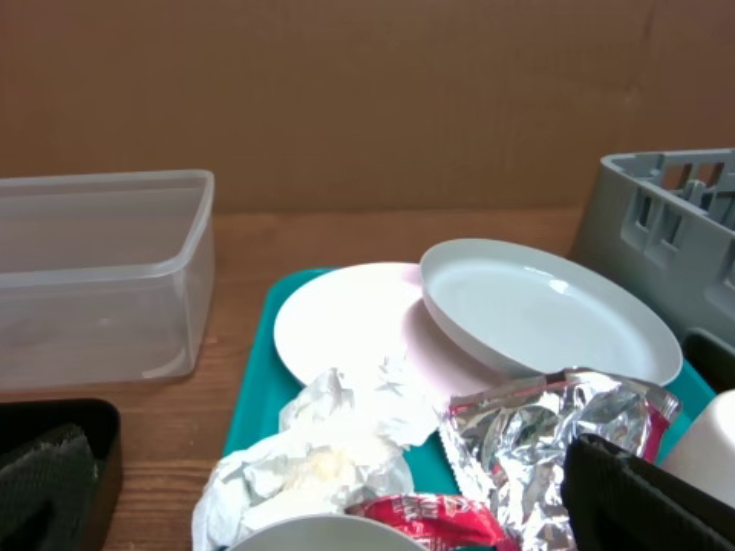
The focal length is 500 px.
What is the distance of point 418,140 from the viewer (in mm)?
593

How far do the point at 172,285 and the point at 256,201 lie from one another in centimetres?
33.5

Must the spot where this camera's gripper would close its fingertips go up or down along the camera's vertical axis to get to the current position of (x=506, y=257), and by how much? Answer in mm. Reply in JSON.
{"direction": "up", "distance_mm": 49}

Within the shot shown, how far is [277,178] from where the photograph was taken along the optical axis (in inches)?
23.92

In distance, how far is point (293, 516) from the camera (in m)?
0.22

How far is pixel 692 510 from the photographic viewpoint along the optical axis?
0.224ft

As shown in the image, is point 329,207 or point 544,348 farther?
point 329,207

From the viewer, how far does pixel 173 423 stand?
31.7 centimetres

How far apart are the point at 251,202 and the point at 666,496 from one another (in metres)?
0.59

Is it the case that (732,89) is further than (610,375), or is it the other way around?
(732,89)

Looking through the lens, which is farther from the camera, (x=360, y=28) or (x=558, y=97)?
(x=558, y=97)

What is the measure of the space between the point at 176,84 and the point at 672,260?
517mm

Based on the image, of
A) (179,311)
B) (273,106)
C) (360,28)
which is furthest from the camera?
(273,106)

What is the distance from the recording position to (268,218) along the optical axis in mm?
607

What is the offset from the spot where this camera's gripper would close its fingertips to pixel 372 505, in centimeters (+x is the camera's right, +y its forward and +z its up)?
(1.0, 14.9, -7.9)

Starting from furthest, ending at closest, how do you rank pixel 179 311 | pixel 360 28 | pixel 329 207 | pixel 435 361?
1. pixel 329 207
2. pixel 360 28
3. pixel 435 361
4. pixel 179 311

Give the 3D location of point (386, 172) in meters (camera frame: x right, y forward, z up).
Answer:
(0.022, 0.611, 0.126)

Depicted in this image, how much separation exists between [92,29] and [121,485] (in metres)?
0.49

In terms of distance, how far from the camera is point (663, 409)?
271 millimetres

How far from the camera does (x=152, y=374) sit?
0.35 m

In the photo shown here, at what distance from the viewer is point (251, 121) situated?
0.57 meters

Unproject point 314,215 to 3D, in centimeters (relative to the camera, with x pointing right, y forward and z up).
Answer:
(-6.6, 61.2, 7.5)

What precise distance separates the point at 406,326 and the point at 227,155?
13.05 inches

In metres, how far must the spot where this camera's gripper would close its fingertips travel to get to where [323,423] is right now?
0.16

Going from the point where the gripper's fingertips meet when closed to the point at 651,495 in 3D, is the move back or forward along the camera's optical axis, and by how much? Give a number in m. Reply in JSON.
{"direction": "back", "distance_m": 0.020}

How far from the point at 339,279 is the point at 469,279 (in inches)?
4.34

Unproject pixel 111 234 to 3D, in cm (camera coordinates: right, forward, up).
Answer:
(-24.1, 44.8, 3.8)
